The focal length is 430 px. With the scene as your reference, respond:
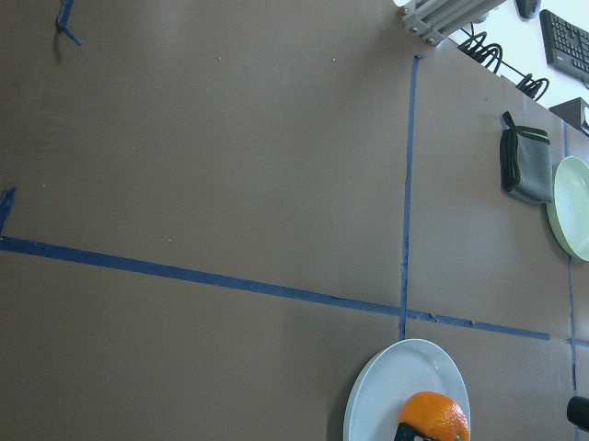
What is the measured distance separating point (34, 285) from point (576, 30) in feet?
4.288

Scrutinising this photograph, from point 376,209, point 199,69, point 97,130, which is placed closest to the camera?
point 97,130

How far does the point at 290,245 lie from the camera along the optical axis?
42.9 cm

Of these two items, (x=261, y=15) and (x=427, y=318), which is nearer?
(x=261, y=15)

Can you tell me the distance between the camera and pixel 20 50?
0.322m

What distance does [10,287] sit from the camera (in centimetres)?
29.7

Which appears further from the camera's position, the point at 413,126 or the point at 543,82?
the point at 543,82

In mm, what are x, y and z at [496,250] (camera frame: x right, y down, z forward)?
(293, 40, 622)

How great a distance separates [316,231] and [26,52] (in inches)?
11.60

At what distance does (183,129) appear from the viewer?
1.265 ft

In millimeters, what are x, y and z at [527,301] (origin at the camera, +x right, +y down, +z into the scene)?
(352, 119, 647)

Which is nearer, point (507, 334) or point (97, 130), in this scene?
point (97, 130)

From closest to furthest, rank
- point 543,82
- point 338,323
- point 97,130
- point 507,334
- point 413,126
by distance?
point 97,130, point 338,323, point 413,126, point 507,334, point 543,82

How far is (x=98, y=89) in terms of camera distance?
1.149 ft

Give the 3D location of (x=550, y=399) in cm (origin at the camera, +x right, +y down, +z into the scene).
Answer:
(38.6, 26.6, 64.2)

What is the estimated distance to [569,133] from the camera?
81.2 cm

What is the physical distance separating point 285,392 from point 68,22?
1.216 ft

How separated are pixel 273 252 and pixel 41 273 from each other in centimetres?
19.5

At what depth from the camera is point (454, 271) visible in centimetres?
56.3

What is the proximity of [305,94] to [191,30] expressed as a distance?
133 mm

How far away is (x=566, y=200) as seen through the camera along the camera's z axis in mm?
752

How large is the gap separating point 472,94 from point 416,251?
28.7cm

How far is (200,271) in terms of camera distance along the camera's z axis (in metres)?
0.374
